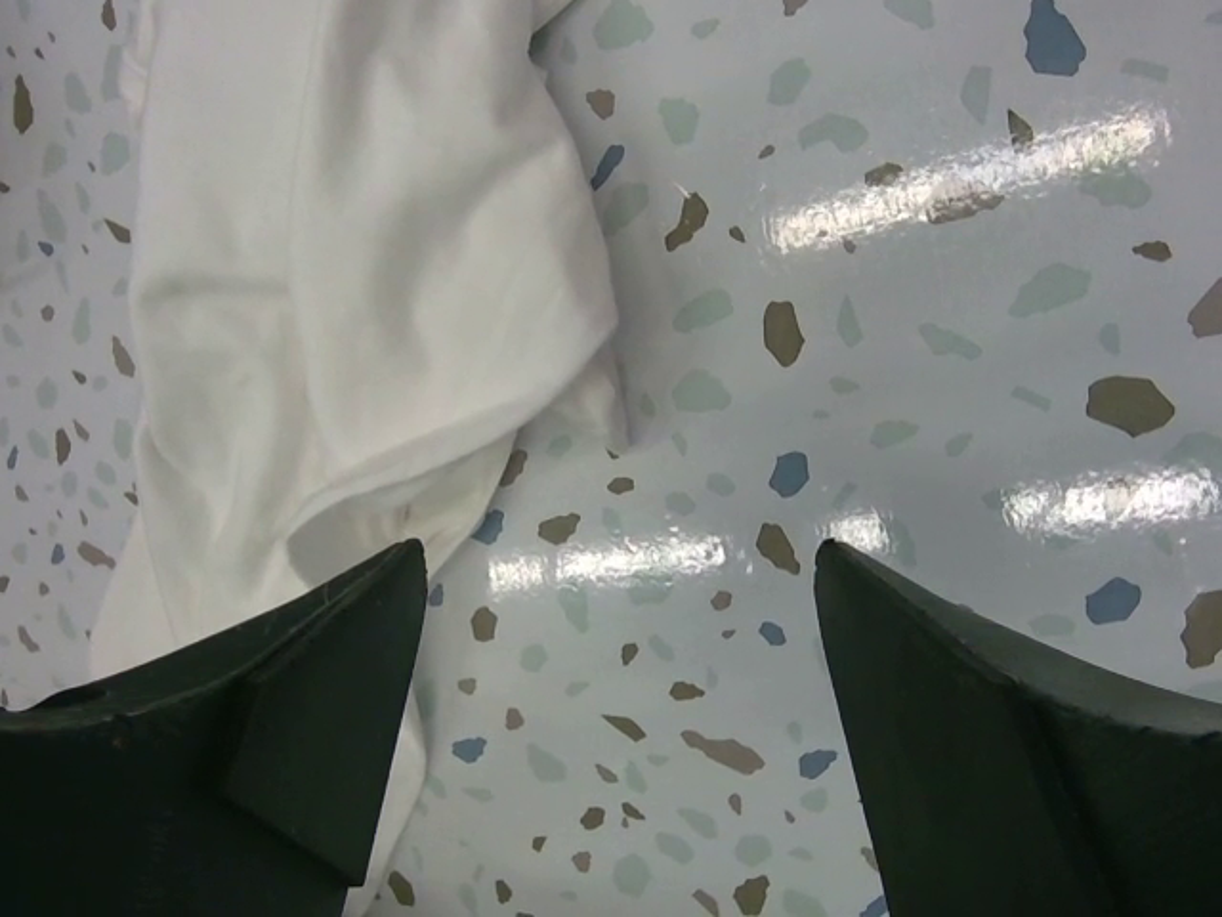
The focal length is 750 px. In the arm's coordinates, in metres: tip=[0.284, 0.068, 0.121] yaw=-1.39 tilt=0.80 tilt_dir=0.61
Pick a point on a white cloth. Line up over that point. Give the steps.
White cloth: pixel (371, 277)
Spot straight below the gripper: (756, 472)
Gap right in the picture ≈ -0.104 m
Gap up in the picture ≈ 0.063 m
Picture right, in the arm's axes = (cos(yaw), sin(yaw)) = (cos(-1.39), sin(-1.39)) = (0.180, -0.984)
Picture up, in the arm's axes = (-sin(yaw), cos(yaw)) = (0.984, 0.180)
Move = gap right · picture right + gap up · picture up = -0.104 · (0.180, -0.984) + 0.063 · (0.984, 0.180) = (0.043, 0.114) m
Goal = tip + move = (0.284, 0.068) + (0.043, 0.114) = (0.327, 0.182) m
Distance to move = √(0.043² + 0.114²) = 0.122 m
Lined up before moving (within 0.02 m)? 0.122 ≥ 0.02, so no
